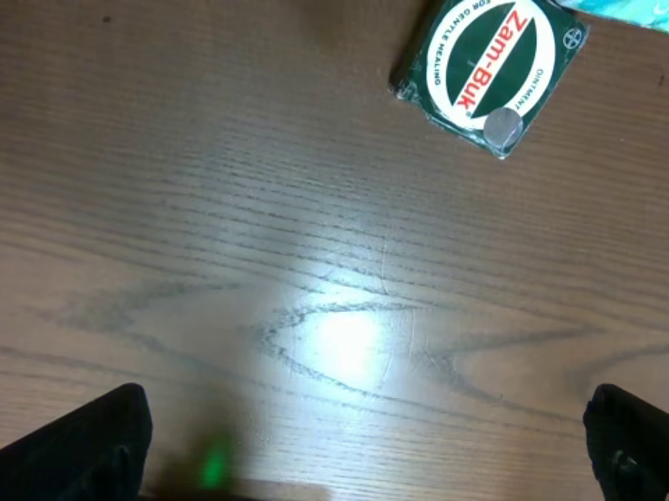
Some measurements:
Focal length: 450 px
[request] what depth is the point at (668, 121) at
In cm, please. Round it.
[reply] 22
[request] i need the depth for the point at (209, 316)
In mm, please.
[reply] 276
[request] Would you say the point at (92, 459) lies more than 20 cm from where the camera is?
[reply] no
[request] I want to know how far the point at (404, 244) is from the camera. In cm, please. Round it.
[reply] 25
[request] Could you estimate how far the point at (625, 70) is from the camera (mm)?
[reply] 208
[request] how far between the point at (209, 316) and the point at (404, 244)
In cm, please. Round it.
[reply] 12
